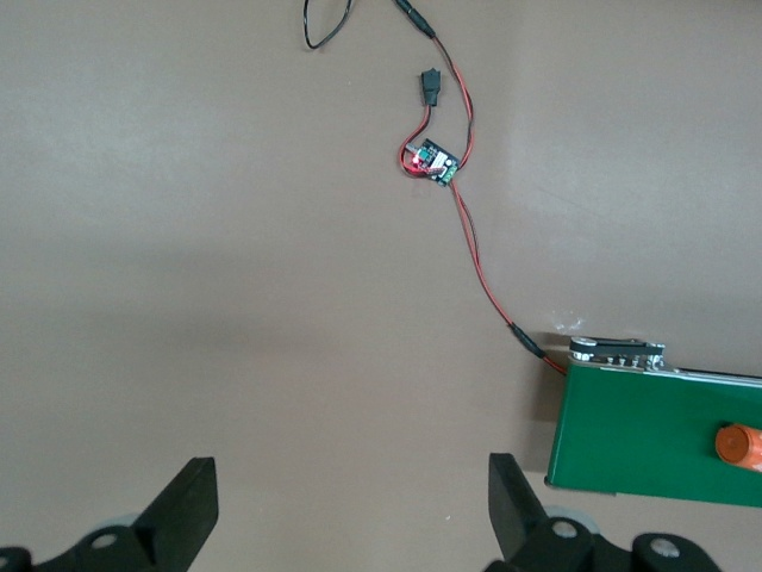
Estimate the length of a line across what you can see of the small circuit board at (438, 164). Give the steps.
Real size ~ 5.0 cm
Edges: (417, 150), (453, 174)
Size in the image = sqrt((453 - 417)**2 + (174 - 150)**2) = 43 px
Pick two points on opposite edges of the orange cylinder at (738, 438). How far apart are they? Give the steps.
Real size ~ 4.3 cm
Edges: (738, 424), (738, 465)
Size in the image = 465 - 424 = 41 px
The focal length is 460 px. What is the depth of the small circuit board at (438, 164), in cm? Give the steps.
Depth = focal length * real size / size in the image = 460 * 5.0 / 43 = 53.5 cm
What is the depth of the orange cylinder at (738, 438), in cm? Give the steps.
Depth = focal length * real size / size in the image = 460 * 4.3 / 41 = 48.2 cm
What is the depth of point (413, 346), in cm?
57.7
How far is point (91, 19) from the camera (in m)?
0.511
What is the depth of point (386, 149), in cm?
53.6
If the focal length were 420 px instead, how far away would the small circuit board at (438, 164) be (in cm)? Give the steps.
Depth = focal length * real size / size in the image = 420 * 5.0 / 43 = 48.8 cm
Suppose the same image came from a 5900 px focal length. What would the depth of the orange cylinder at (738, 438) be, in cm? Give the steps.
Depth = focal length * real size / size in the image = 5900 * 4.3 / 41 = 618.8 cm
